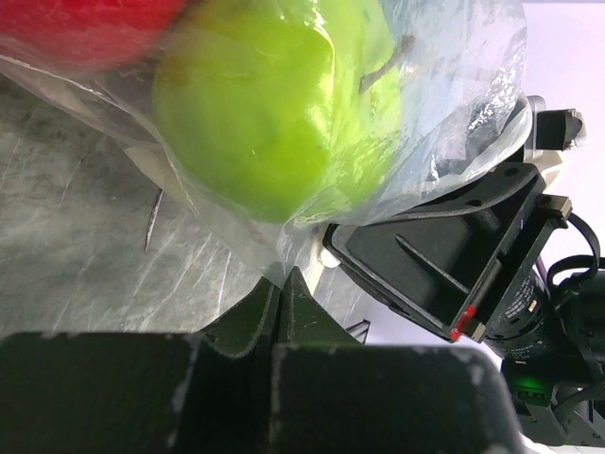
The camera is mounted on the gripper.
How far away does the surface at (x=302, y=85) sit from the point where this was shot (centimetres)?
~9.6cm.
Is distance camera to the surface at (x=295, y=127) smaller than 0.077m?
Nope.
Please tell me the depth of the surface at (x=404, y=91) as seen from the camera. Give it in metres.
~0.119m.
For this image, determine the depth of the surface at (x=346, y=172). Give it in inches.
~4.6in.
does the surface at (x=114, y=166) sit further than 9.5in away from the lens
Nope.
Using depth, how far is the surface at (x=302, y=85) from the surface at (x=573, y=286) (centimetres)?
~21.8cm.
